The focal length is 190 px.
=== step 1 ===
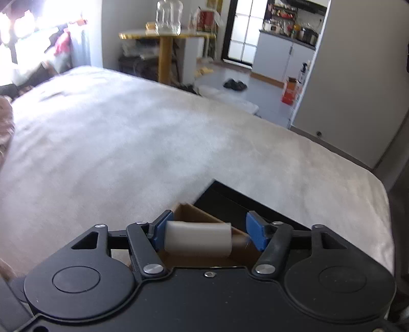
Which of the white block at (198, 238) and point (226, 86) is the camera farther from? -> point (226, 86)
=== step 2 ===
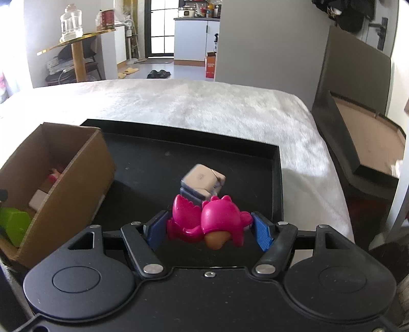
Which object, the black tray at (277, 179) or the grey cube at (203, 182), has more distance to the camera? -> the black tray
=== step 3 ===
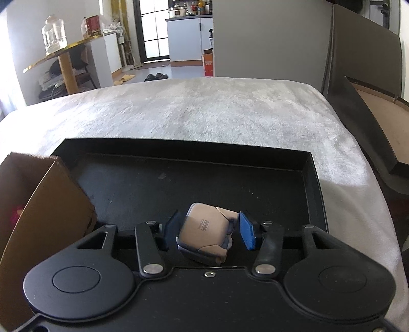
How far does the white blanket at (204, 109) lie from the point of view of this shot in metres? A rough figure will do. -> about 0.38 m
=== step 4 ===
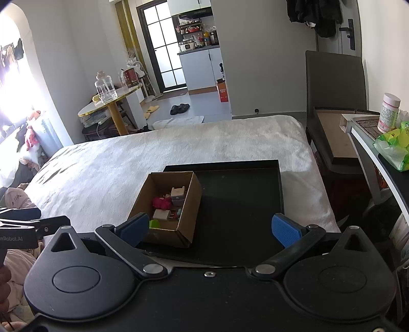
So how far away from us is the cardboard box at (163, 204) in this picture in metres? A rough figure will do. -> about 0.51 m
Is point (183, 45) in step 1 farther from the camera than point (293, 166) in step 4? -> yes
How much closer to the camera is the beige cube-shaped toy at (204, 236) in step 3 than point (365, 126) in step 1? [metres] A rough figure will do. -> 0.95 m
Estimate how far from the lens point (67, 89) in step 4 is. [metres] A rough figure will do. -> about 1.36 m
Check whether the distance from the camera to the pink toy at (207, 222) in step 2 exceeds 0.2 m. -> no
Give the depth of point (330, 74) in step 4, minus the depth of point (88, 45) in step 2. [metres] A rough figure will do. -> -0.37 m
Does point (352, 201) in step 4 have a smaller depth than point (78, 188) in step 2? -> no
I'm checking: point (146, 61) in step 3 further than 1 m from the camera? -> yes
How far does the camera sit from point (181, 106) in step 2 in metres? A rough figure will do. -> about 0.47 m
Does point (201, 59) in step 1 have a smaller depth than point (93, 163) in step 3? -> no
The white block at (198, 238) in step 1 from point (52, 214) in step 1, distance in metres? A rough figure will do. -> about 0.36 m
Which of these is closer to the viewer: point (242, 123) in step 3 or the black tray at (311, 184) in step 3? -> the black tray at (311, 184) in step 3
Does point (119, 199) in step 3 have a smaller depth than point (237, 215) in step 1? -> yes
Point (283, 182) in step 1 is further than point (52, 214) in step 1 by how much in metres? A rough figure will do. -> about 0.15 m
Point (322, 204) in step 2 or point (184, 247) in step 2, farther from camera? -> point (322, 204) in step 2
